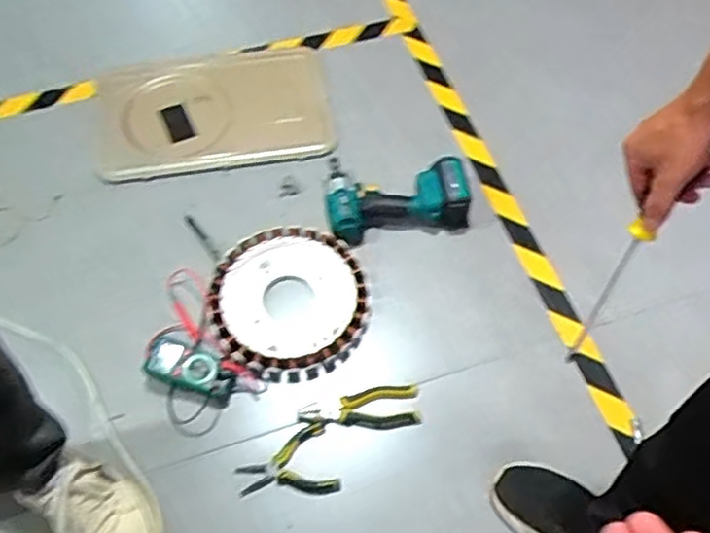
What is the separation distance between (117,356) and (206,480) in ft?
0.894

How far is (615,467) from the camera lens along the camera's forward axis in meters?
1.001

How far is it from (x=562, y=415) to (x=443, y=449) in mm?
201

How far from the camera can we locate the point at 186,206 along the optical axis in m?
1.239

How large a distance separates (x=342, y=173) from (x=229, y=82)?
331 millimetres

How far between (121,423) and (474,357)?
574 mm

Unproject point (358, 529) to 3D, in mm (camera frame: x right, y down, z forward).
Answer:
(5, 387, 973)

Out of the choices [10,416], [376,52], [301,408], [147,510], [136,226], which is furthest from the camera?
[376,52]

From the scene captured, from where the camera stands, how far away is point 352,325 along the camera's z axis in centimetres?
109.0

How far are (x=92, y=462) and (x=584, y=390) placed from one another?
76.4 cm

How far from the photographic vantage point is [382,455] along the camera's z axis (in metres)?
1.012

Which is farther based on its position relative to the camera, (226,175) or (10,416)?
(226,175)

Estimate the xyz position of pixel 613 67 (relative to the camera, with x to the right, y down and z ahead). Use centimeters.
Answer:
(67.6, -52.0, 173.0)

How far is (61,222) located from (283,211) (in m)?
0.398

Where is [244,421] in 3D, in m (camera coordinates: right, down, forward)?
(-0.173, 0.243, 1.037)

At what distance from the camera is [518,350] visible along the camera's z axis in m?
1.108

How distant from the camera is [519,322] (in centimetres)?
113.5

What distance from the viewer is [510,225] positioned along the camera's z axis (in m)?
1.222

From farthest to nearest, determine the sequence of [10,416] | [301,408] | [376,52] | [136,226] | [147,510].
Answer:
[376,52]
[136,226]
[301,408]
[147,510]
[10,416]

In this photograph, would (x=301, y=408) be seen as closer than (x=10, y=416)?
No

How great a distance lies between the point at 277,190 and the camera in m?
1.259

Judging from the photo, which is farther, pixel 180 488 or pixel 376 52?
pixel 376 52

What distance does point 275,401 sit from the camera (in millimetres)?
1052
